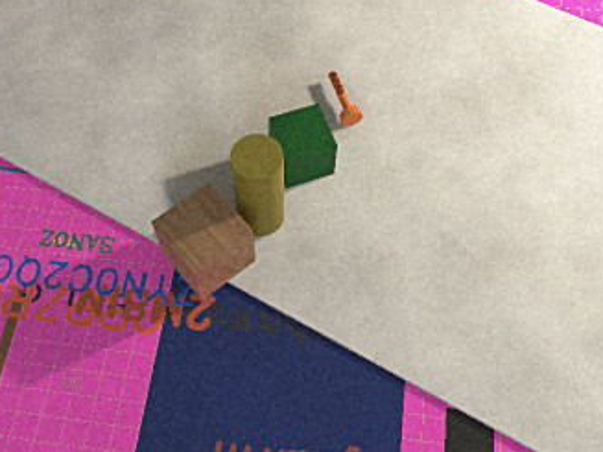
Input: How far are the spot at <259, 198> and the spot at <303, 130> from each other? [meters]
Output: 0.064 metres
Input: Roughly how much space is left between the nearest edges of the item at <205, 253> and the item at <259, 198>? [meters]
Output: 0.007 metres
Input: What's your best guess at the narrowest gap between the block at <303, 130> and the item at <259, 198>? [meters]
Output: 0.010 metres
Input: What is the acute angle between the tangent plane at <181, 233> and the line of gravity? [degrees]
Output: 90°
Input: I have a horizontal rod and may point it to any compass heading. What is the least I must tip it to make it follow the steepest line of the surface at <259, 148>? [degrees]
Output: 0°
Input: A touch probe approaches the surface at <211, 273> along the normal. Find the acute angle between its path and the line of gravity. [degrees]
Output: 89°
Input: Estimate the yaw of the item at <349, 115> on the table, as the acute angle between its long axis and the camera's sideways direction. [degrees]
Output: 71°
